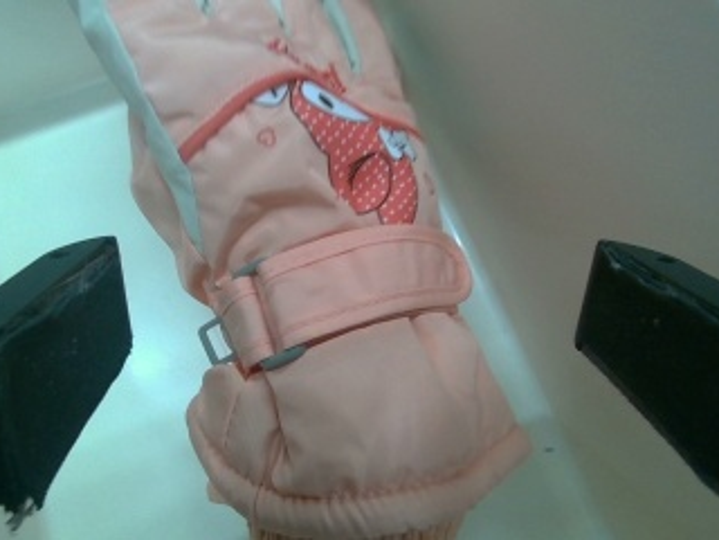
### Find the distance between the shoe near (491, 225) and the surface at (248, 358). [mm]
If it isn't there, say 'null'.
null

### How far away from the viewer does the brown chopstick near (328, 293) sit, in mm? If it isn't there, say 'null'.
null

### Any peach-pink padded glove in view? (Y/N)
Y

